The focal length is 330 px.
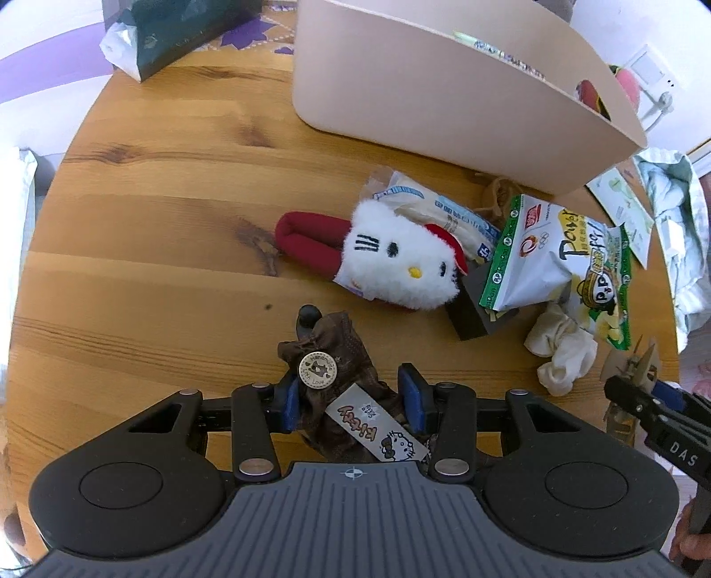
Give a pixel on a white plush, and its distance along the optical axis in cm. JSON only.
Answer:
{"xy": [400, 262], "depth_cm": 17.0}

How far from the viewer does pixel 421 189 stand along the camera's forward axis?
0.725 ft

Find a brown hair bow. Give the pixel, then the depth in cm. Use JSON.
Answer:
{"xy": [342, 378], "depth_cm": 13.6}

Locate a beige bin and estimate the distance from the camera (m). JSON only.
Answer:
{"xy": [445, 102], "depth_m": 0.177}

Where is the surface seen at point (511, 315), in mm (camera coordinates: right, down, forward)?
(99, 14, 195)

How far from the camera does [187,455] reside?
6.0 centimetres

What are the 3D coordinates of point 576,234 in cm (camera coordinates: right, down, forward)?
(13.4, -3.5, 16.7)

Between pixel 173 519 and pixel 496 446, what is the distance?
213mm

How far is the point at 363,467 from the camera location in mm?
63

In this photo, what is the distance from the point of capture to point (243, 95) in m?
0.23

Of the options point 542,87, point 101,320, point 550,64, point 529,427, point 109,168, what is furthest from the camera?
point 550,64

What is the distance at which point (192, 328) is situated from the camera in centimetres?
18.0

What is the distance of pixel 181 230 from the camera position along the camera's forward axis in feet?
0.63

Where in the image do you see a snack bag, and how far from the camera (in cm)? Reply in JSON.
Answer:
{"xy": [560, 262], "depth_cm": 16.2}

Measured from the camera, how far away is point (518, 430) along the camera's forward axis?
7.2cm

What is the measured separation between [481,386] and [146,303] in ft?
0.74

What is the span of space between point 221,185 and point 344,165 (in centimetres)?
8.9

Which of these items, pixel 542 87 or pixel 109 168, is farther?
pixel 109 168

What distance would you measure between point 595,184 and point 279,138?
0.36 metres

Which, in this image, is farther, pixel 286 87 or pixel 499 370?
pixel 286 87

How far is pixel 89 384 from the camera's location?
15.4 cm
